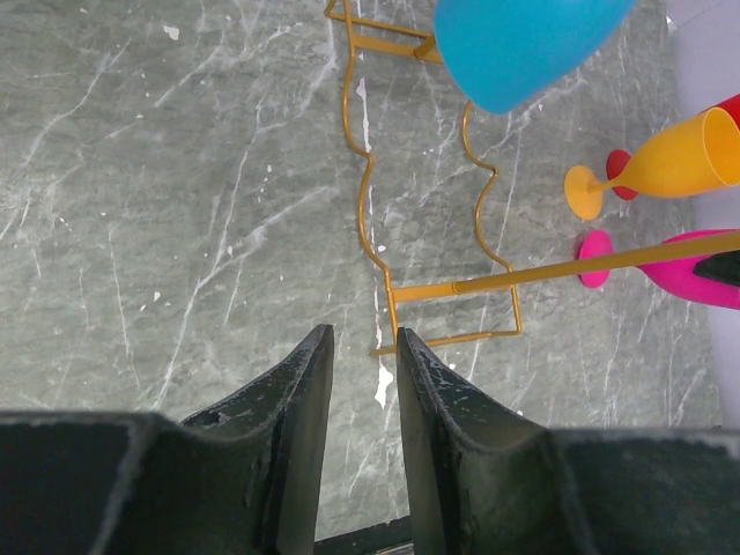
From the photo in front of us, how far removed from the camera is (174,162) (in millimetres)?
362

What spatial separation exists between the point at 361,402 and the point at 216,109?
0.942ft

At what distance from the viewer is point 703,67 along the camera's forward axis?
75.1cm

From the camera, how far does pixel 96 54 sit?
0.345 meters

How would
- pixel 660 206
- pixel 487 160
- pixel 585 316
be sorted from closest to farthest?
pixel 487 160
pixel 585 316
pixel 660 206

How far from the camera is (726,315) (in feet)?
2.304

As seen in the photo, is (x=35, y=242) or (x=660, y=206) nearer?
(x=35, y=242)

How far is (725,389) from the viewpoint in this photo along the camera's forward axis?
2.305 ft

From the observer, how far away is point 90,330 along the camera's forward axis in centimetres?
32.2

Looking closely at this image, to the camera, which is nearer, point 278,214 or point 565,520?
point 565,520

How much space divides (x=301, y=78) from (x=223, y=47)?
0.237ft

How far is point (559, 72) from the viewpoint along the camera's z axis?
249mm

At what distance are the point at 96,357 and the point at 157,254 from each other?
8.6 cm

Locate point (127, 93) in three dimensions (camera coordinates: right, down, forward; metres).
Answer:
(-0.190, -0.148, 0.353)

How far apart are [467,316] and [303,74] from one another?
0.292m

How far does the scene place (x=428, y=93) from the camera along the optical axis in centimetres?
49.5

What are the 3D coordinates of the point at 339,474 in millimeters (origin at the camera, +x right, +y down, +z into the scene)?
(-26, 170, 395)

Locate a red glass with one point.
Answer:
(735,104)
